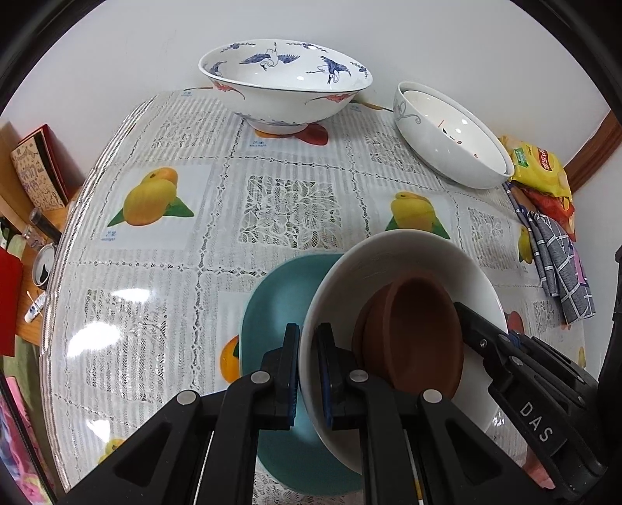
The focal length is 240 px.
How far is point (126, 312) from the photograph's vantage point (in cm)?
13.7

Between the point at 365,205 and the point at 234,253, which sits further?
the point at 365,205

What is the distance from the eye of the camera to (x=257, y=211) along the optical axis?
0.186 meters

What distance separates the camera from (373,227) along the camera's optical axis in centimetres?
19.3

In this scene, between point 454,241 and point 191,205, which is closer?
point 191,205

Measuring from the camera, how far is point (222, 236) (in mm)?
172

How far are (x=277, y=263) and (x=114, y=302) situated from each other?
0.133m

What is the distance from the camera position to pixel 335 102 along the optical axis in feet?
0.571

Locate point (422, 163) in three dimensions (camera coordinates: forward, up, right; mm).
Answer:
(262, 139, 150)

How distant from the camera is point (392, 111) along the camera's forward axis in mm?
304

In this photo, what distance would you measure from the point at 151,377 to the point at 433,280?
18.6 cm

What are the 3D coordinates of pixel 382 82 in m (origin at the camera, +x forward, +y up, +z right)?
(0.268, 0.286, 0.114)

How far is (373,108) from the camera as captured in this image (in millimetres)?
294

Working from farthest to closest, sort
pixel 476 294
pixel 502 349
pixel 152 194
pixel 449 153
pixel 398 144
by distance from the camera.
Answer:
pixel 398 144, pixel 449 153, pixel 152 194, pixel 476 294, pixel 502 349

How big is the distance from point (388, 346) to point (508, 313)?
0.233 meters

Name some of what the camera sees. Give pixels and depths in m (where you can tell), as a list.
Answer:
- teal plate (280, 307)
- bench (288, 206): 0.192 m

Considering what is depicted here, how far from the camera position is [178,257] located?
160mm

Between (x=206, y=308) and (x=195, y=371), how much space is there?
44 mm
